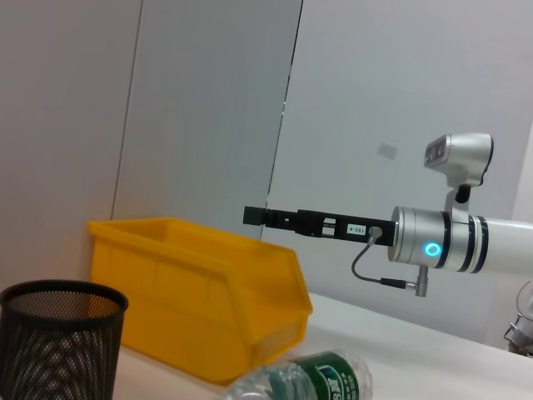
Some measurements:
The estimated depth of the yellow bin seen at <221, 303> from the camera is 46.5cm.
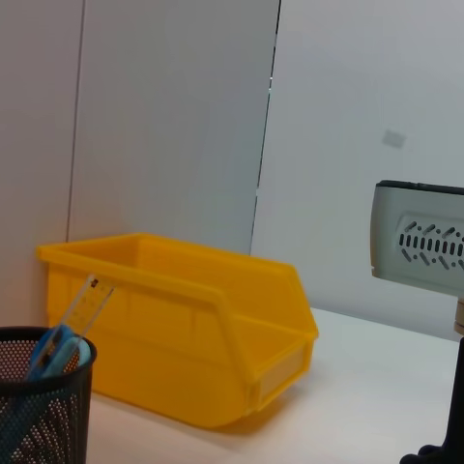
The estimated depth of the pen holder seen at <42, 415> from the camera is 30.1cm.
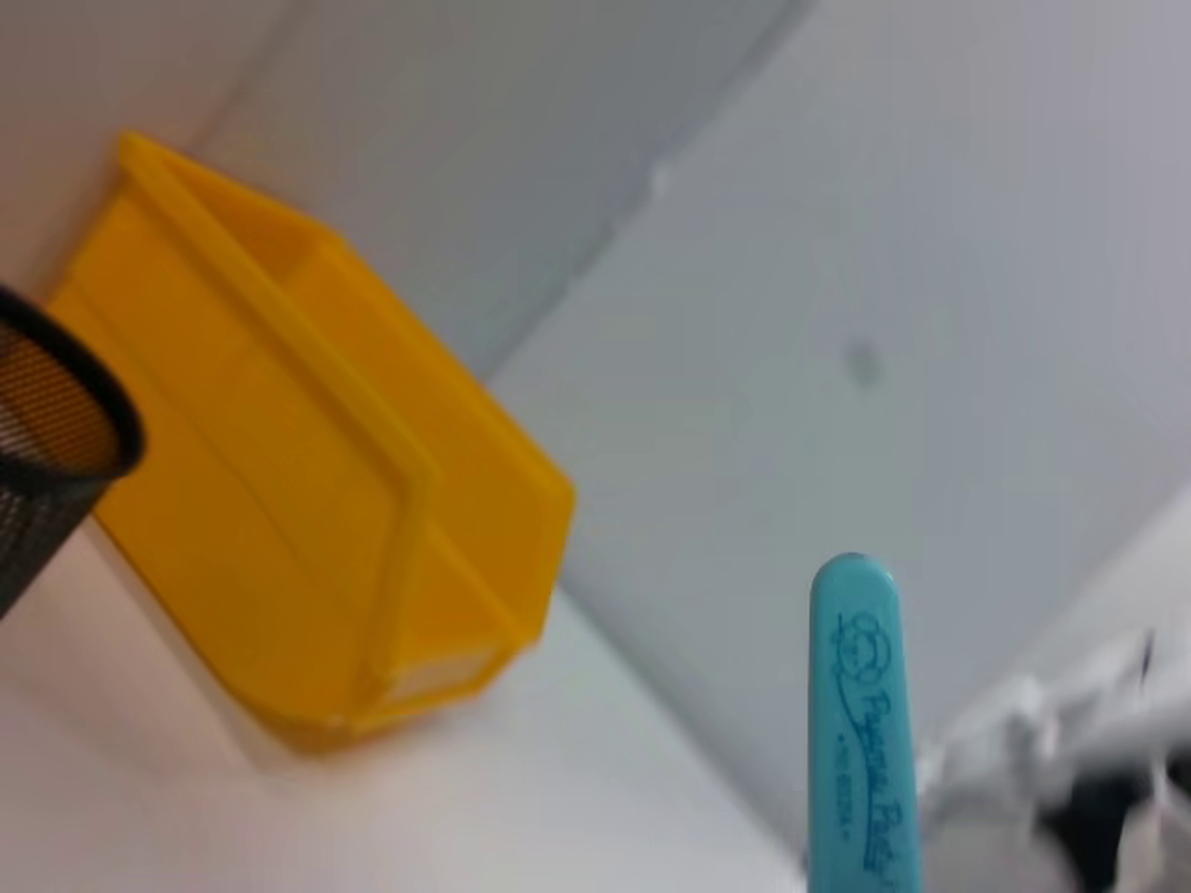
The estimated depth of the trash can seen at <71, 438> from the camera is 29.1cm.
